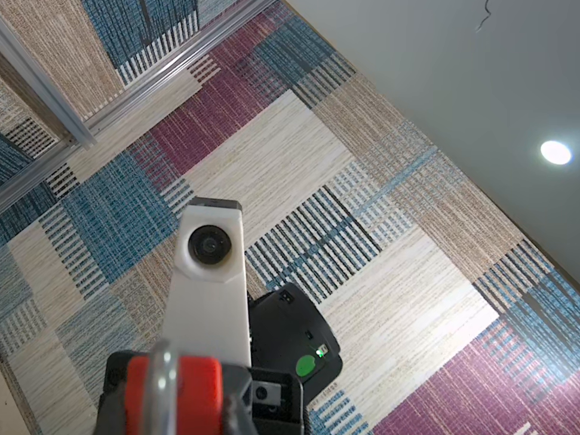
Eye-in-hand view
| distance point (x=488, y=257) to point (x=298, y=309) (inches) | 26.5 |
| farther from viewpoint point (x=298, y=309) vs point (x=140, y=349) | point (x=140, y=349) |
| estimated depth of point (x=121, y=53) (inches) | 28.7 |
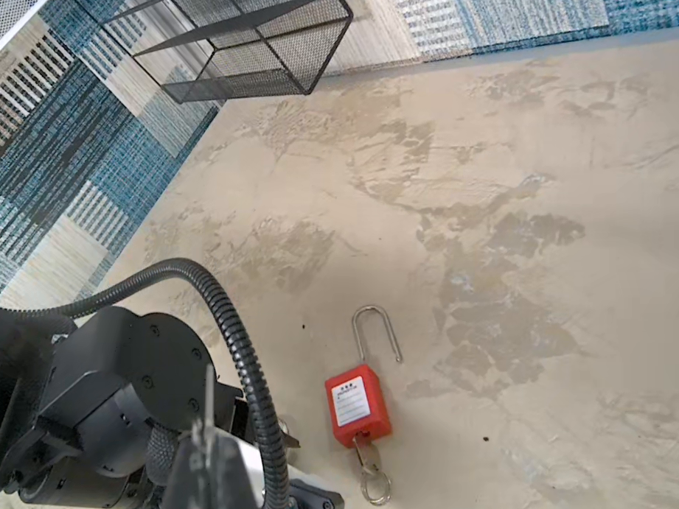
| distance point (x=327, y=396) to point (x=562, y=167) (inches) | 10.1 |
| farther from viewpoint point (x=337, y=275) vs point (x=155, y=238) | point (x=155, y=238) |
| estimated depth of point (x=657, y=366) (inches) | 14.1 |
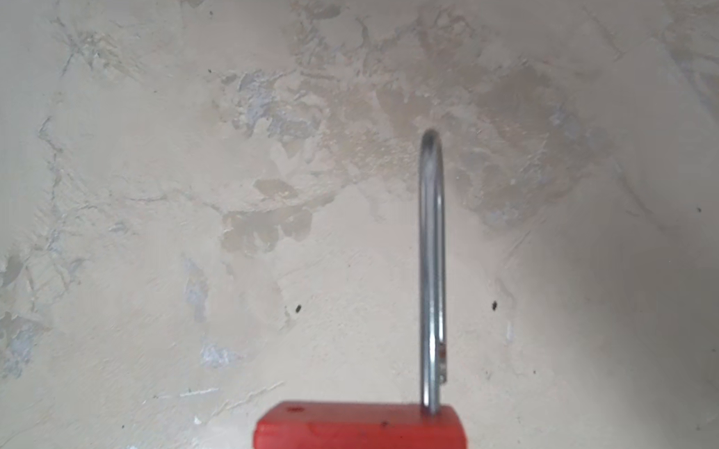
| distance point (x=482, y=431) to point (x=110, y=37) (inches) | 14.2 |
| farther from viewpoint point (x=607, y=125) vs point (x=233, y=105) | point (x=233, y=105) |
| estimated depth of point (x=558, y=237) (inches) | 9.6 |
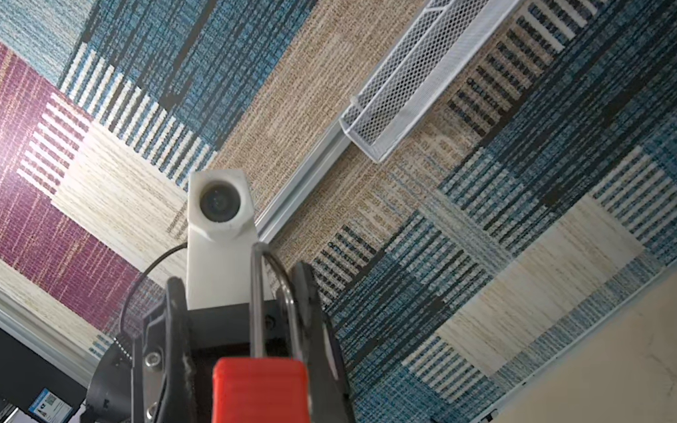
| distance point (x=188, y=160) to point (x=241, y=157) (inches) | 2.9 |
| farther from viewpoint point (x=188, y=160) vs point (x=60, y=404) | point (x=60, y=404) |
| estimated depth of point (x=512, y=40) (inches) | 22.8 |
